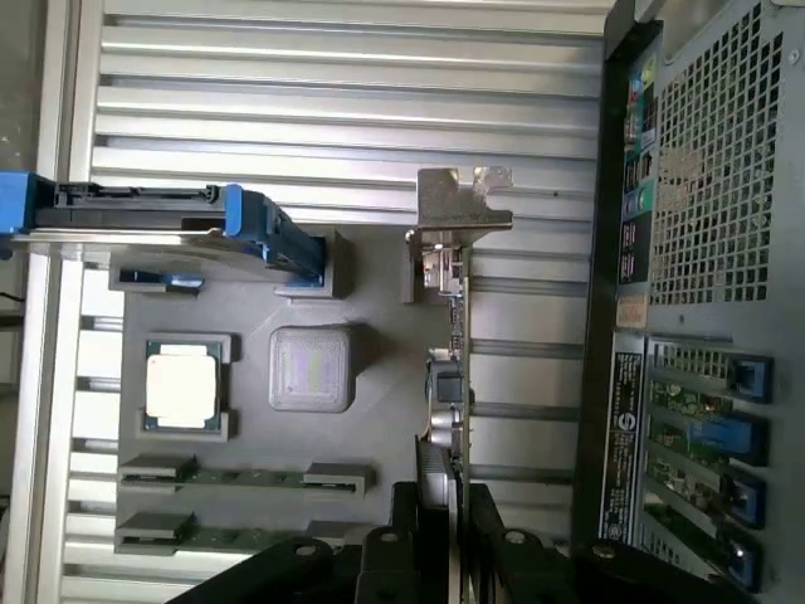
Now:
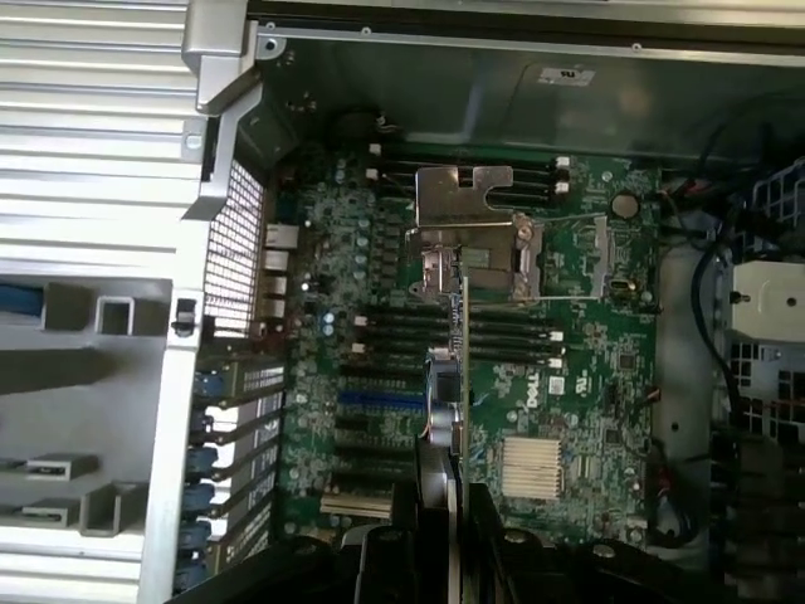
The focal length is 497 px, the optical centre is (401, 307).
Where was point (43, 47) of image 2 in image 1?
out of view
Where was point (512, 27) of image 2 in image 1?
out of view
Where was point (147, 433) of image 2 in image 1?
hidden
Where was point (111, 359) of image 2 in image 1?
[393, 336]
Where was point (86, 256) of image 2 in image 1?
[344, 196]
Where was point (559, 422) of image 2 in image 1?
out of view
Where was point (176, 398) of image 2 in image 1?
out of view
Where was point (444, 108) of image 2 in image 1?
out of view
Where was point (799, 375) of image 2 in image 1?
out of view
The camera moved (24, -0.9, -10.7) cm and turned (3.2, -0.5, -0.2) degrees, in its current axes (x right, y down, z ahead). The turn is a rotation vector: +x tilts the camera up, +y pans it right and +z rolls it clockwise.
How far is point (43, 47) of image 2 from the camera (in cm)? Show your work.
Same point in image 1: out of view, so can't triangulate
Estimated depth: about 44.4 cm
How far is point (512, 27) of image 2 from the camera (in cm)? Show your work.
Same point in image 1: out of view, so can't triangulate
Estimated depth: about 26.4 cm
